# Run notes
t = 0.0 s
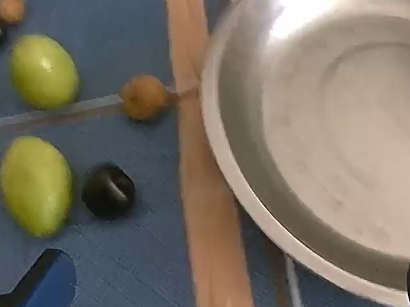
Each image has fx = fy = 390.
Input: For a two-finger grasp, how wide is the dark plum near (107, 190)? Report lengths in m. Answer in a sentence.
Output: The dark plum near (107, 190) measures 0.030 metres across.
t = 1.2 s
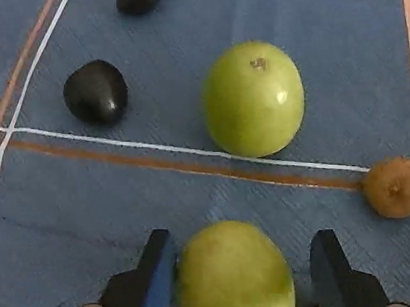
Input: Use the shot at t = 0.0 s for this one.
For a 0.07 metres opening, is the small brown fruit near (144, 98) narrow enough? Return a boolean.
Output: True
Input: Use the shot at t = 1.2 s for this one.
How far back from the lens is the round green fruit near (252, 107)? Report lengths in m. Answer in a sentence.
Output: Measured from the camera, the round green fruit near (252, 107) is 0.128 metres away.
